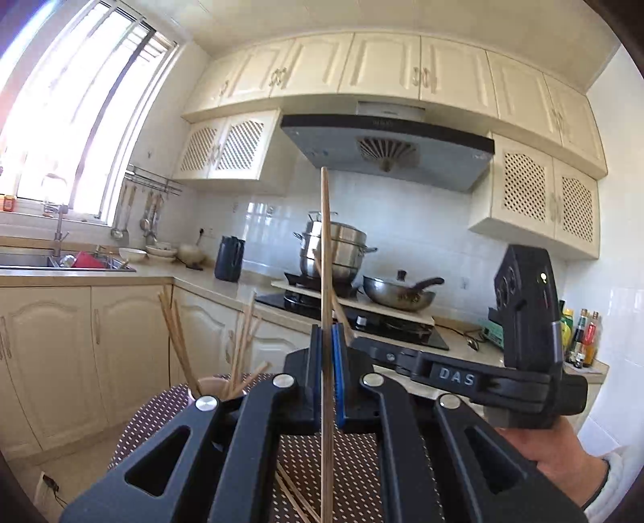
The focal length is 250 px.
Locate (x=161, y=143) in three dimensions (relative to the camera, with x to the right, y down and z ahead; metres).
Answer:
(-1.028, -0.801, 1.176)

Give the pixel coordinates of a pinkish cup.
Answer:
(209, 385)

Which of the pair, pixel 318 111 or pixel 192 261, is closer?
pixel 318 111

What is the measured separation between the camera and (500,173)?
81.5 centimetres

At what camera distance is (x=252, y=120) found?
3.853ft

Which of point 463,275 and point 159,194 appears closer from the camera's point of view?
point 463,275

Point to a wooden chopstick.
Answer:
(325, 242)

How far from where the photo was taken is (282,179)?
134.3 cm

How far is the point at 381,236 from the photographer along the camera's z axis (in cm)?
127.6

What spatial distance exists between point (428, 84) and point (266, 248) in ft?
4.16

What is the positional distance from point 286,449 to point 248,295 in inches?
29.51

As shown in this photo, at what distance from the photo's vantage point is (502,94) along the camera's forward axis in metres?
0.69

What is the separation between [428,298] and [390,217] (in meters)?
0.55

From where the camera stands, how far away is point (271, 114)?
1134mm

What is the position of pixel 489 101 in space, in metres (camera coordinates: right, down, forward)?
(0.727, -0.739, 0.716)

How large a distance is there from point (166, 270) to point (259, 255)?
0.60 meters

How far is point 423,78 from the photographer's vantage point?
0.80 m

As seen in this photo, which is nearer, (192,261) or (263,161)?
(263,161)

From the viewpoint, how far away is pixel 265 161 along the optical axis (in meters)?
1.15
